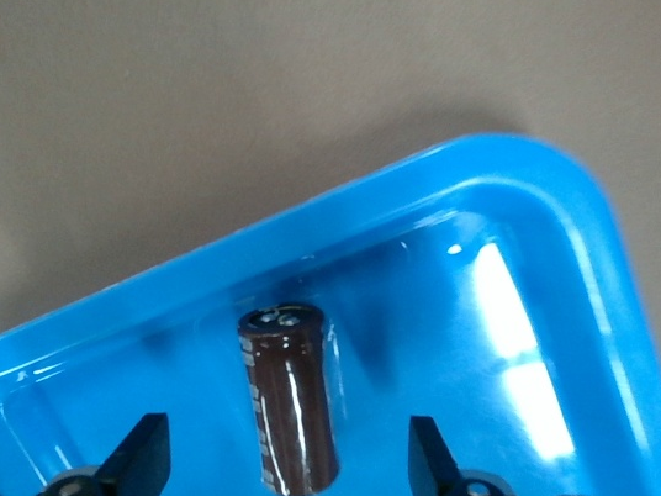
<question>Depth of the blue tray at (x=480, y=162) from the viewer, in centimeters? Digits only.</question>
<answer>12.5</answer>
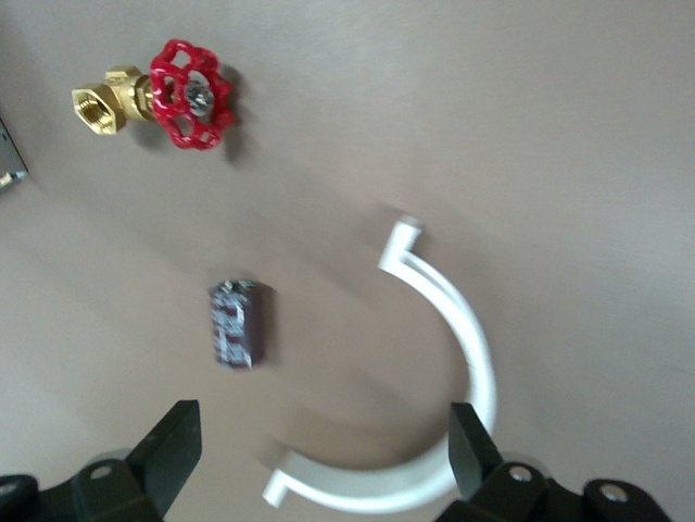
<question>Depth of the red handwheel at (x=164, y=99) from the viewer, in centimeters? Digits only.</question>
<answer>18.6</answer>
